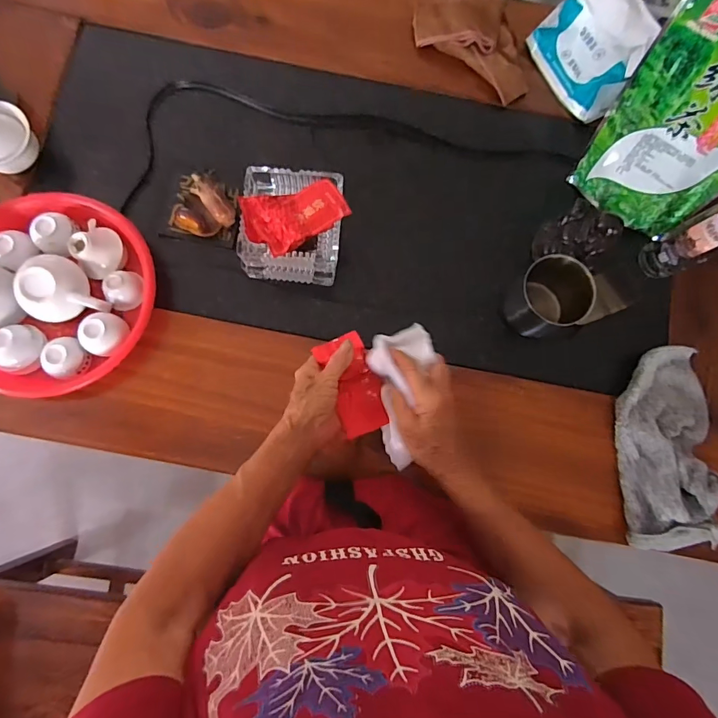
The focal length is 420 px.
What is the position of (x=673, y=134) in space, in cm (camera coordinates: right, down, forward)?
(38.2, -27.0, 52.1)

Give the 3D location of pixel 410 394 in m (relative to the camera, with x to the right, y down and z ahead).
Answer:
(0.052, 0.037, 0.418)

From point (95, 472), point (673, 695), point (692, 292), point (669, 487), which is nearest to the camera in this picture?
point (673, 695)

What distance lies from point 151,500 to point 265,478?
1.14 meters

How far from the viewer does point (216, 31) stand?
62.1cm

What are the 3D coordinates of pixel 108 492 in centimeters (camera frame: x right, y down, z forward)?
(-74.0, 40.1, 122.1)

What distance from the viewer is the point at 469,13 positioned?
62.5 cm

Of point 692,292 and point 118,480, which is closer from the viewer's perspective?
point 692,292

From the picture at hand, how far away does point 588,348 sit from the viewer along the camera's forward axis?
1.889 ft

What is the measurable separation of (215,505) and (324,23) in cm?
65.5

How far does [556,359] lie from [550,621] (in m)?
0.33

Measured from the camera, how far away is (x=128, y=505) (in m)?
1.25

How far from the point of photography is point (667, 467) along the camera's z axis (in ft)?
1.66

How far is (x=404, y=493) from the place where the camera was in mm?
471

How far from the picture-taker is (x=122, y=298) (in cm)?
52.9

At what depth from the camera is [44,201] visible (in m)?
0.54

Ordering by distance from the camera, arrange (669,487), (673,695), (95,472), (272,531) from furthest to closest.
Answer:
(95,472) → (669,487) → (272,531) → (673,695)

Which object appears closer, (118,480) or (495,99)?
(495,99)

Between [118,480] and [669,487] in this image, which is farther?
[118,480]

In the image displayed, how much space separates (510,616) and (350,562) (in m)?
0.12

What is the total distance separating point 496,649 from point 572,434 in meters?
0.38

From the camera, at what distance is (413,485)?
19.76 inches

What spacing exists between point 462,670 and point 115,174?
686mm
